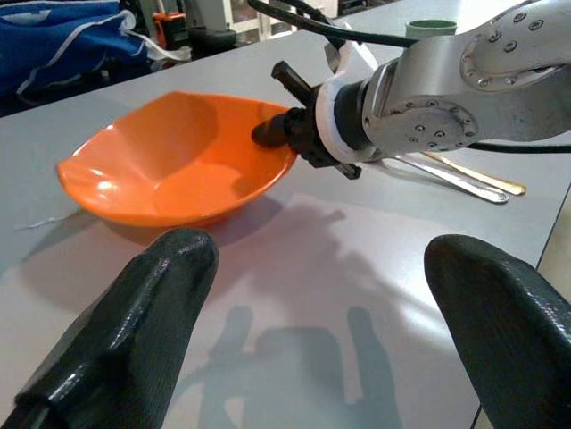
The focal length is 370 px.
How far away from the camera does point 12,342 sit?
217mm

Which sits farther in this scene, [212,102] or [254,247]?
[212,102]

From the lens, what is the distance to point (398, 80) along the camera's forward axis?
206 mm

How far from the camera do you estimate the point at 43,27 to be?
0.610 meters

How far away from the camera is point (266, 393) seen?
0.603 ft

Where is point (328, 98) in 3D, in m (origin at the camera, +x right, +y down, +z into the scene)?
(0.026, -0.078, 0.244)

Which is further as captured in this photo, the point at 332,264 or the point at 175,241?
the point at 332,264

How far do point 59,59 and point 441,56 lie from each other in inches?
27.14

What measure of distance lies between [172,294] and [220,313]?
0.161 m

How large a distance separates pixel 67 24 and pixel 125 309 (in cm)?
75.3

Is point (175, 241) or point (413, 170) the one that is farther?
point (413, 170)

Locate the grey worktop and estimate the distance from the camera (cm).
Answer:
[294, 296], 23.4 cm

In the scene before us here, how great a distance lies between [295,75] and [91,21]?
579 mm

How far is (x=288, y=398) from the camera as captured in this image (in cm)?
18.1

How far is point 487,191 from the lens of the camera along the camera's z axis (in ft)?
1.045

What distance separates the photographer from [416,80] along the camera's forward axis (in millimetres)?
195

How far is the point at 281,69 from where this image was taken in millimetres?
261

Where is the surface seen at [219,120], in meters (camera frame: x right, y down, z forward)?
(-0.069, -0.093, 0.356)
